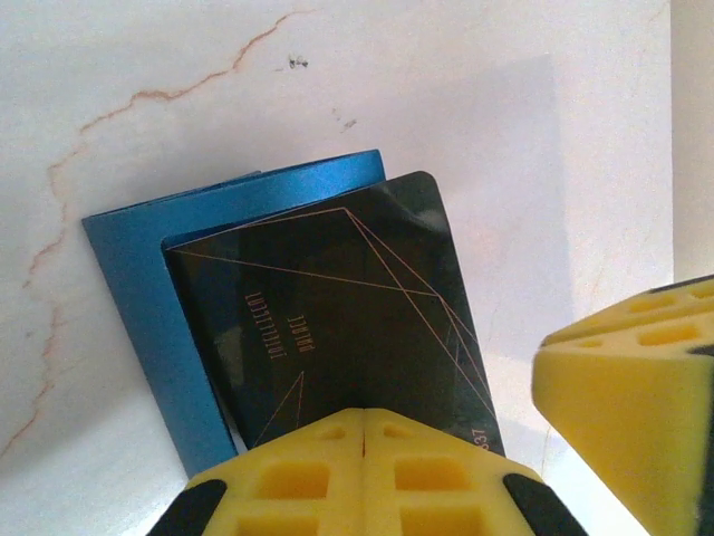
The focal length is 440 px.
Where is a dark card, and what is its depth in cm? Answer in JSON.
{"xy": [326, 307], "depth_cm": 8.3}
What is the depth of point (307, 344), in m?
0.085
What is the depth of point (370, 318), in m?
0.085
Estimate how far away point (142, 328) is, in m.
0.088
